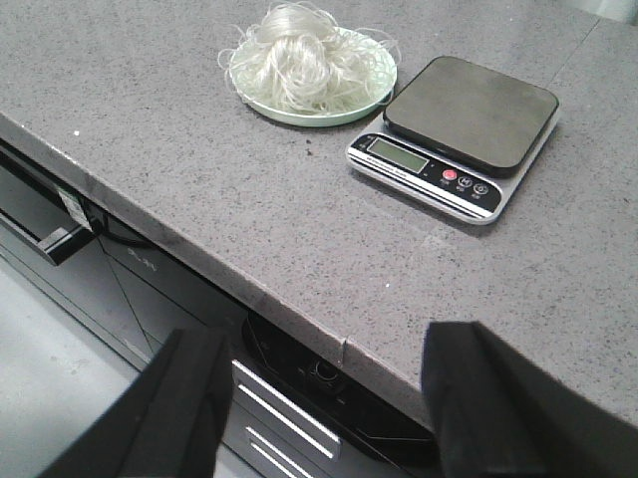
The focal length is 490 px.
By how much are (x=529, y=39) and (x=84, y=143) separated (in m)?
0.55

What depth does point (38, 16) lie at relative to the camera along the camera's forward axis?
0.63 meters

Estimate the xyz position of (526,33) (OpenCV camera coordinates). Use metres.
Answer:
(0.278, -0.256, 0.652)

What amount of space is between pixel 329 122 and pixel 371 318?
0.22 m

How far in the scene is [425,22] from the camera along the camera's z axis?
26.07 inches

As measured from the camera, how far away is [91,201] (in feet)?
1.65

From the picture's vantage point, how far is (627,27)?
674 millimetres

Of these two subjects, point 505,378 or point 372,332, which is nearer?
point 505,378

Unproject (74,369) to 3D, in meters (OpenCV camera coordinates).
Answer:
(-0.603, 0.356, 1.236)

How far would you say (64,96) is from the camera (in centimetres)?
52.6

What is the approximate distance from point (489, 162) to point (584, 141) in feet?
0.50

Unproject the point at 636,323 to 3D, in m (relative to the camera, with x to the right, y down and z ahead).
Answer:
(0.241, 0.072, 0.372)

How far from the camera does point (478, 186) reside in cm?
42.7

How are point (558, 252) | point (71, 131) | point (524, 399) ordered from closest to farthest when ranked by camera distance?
point (524, 399), point (558, 252), point (71, 131)

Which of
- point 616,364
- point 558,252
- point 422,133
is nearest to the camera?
point 616,364

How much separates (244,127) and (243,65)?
0.07 metres

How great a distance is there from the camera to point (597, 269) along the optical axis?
0.40 meters

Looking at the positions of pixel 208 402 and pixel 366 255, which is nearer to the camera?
pixel 208 402

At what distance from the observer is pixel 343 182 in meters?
0.46

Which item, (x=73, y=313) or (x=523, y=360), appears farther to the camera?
(x=73, y=313)

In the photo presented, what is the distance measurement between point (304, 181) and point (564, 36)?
0.44 metres

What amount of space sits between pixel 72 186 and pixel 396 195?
0.33 meters

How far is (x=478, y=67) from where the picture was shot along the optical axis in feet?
1.72
